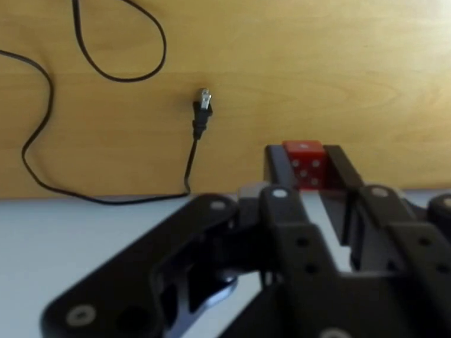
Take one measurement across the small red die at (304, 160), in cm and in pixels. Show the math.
Actual span: about 1.8 cm
Edges: (304, 140), (304, 189)
Span in pixels = 189 - 140 = 49 px
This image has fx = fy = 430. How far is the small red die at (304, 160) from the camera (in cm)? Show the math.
Distance = focal length * actual span / span in pixels = 430 * 1.8 / 49 = 15.8 cm
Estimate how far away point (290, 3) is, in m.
0.36
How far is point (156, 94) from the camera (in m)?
0.43
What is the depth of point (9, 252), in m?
0.55
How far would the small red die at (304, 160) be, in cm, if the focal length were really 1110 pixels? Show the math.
Distance = focal length * actual span / span in pixels = 1110 * 1.8 / 49 = 40.8 cm
